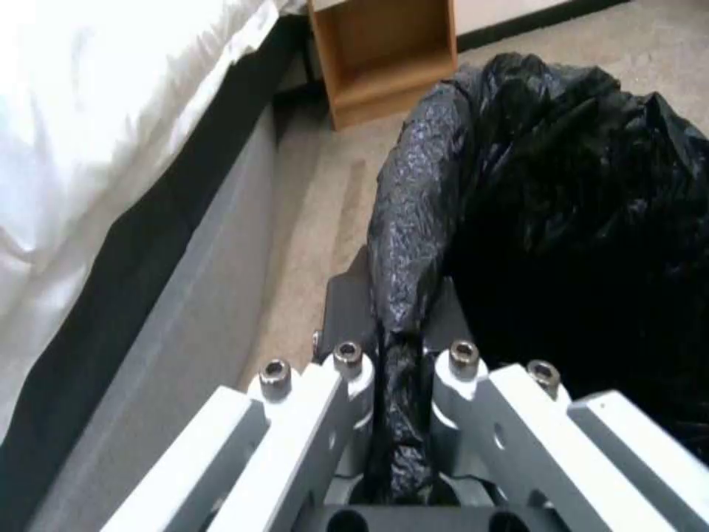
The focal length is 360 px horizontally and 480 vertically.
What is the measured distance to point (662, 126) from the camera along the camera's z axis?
0.170 metres

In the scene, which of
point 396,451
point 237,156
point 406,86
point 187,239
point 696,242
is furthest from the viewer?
point 406,86

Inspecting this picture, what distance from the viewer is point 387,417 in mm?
91

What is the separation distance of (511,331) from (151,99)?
0.423 meters

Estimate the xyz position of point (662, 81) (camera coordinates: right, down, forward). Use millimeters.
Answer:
(731, -329, 840)

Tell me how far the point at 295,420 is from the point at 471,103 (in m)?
0.119

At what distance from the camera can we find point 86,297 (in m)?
0.372

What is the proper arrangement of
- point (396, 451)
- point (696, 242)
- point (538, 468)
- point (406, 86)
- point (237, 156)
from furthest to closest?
point (406, 86) > point (237, 156) > point (696, 242) > point (396, 451) > point (538, 468)

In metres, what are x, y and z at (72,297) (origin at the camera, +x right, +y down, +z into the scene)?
(-0.268, 0.022, 0.335)

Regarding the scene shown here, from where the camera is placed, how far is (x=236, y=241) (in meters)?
0.636

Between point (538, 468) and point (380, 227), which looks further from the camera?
point (380, 227)

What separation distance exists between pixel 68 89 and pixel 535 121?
0.390 meters

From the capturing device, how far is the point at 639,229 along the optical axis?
7.17 inches

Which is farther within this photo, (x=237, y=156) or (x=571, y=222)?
(x=237, y=156)

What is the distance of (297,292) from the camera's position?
0.721 metres

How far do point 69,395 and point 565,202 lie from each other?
0.440 meters

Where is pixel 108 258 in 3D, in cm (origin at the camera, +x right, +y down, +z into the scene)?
(-27.9, -0.7, 40.2)

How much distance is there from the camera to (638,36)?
3.336ft

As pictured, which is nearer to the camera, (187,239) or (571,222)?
(571,222)

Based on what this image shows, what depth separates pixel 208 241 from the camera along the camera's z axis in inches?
22.41

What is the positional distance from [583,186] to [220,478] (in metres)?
0.183

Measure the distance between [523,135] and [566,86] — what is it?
0.025m

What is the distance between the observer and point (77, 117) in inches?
13.02
